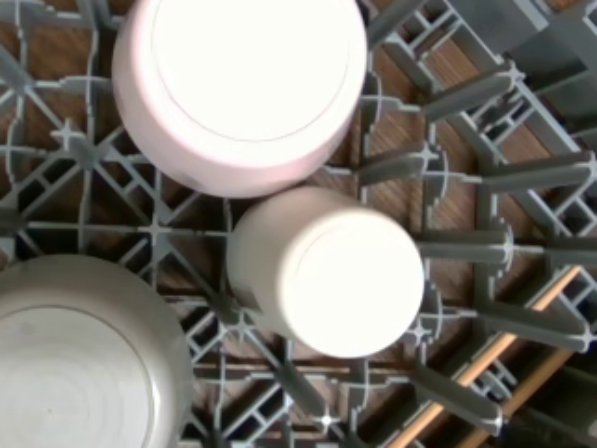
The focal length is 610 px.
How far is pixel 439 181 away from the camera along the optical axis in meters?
0.336

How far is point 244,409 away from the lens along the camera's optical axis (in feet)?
1.053

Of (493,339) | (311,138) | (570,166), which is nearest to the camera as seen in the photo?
(311,138)

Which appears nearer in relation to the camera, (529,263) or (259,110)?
(259,110)

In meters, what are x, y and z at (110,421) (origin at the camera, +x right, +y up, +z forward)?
(-0.073, -0.077, 0.227)

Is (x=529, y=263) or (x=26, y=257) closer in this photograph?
(x=26, y=257)

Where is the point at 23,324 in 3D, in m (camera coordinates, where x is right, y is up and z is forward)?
(-0.107, -0.039, 0.221)

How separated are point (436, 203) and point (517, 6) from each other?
104 mm

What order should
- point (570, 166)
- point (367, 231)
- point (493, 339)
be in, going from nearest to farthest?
point (367, 231) < point (570, 166) < point (493, 339)

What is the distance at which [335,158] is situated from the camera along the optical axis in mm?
340

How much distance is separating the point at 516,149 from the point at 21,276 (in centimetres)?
27.6

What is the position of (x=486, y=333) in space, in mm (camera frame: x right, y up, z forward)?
(101, -60, 348)

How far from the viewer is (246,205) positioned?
12.30 inches

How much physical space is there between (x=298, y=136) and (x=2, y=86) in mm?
165

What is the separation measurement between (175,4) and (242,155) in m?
0.066

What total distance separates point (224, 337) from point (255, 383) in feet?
0.101

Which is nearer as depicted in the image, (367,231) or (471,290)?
(367,231)

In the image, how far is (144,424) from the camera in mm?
231

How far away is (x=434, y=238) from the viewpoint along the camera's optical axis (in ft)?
1.120

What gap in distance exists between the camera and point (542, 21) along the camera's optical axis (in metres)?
0.314

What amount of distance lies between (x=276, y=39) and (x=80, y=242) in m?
0.141

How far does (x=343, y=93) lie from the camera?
0.253 m

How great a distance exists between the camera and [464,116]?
349 mm
